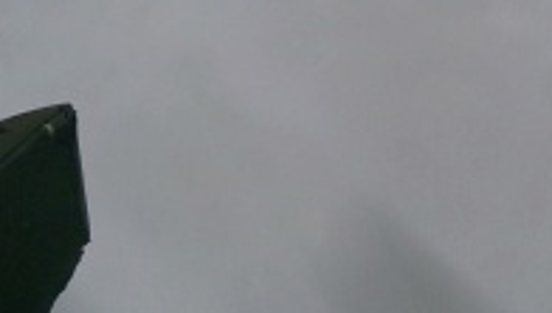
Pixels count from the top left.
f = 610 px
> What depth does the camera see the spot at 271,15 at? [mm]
Close to 185 millimetres.
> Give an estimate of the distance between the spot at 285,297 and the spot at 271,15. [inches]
Straight line: 3.3 inches.
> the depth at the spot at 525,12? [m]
It's roughly 0.180 metres from the lens.
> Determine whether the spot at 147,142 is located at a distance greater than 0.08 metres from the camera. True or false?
True.
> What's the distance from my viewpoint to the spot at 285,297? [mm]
Estimated at 153 millimetres.
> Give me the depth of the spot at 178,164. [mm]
167 millimetres from the camera.
